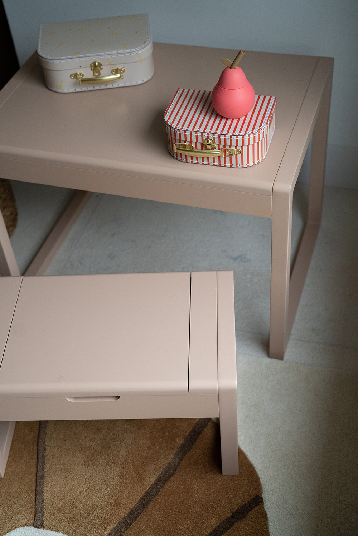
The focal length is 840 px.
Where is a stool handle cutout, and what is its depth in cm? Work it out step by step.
Pixel: (92, 398)
Endpoints: (66, 398), (120, 397)
Size in the image = sqrt((120 - 66)^2 + (398 - 397)^2) = 54 px
True size: about 11.0 cm
Depth = focal length * true size / size in the image = 840 * 11.0 / 54 = 171.1 cm
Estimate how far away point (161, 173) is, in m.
1.821
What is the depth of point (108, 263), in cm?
237.6
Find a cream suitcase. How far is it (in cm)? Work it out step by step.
Pixel: (96, 53)
Endpoints: (38, 57), (151, 48)
Size in the image = sqrt((151 - 38)^2 + (57 - 48)^2) = 113 px
True size: about 27.3 cm
Depth = focal length * true size / size in the image = 840 * 27.3 / 113 = 202.9 cm
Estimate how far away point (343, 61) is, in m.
2.270
